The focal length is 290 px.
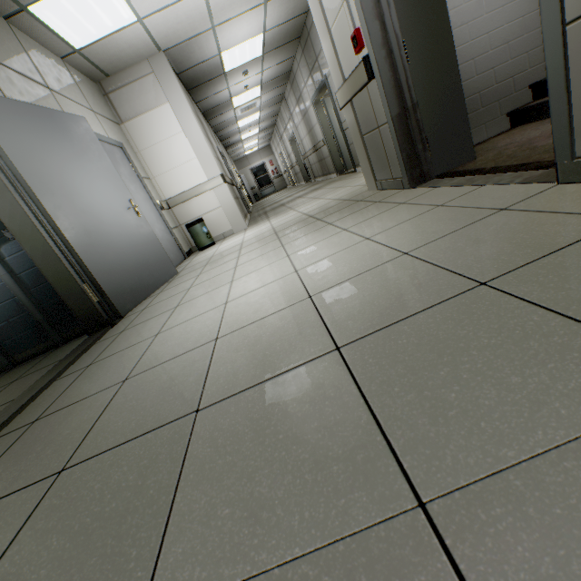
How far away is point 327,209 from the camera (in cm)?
373

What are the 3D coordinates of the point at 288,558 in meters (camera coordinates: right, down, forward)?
(0.00, 0.44, 0.47)

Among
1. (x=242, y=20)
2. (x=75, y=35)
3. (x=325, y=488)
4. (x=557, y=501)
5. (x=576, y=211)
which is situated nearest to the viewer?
(x=557, y=501)

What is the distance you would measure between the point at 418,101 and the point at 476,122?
1399 mm

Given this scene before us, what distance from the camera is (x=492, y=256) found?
1.04 m

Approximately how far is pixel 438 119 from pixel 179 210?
4873mm

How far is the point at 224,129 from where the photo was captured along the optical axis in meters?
11.8

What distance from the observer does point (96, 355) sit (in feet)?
6.78

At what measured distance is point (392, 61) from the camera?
7.70ft

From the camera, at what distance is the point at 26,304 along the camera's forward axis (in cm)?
278

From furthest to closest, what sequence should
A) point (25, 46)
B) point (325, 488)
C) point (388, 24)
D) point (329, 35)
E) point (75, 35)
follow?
point (75, 35)
point (25, 46)
point (329, 35)
point (388, 24)
point (325, 488)

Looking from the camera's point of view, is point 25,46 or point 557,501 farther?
point 25,46

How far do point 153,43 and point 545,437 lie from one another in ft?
21.6

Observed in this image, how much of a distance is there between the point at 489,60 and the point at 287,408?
4277mm

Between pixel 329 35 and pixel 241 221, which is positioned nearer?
pixel 329 35

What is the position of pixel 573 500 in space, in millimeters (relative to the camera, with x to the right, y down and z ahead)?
(384, 285, 394)

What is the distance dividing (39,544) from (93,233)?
8.85ft

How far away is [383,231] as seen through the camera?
1.85 metres

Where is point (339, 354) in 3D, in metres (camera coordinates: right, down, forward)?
(0.15, 0.20, 0.90)

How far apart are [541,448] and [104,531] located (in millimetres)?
908

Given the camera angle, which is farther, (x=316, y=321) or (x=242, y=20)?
(x=242, y=20)

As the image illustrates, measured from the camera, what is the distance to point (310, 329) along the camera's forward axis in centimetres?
111

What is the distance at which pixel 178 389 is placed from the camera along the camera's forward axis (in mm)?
1124
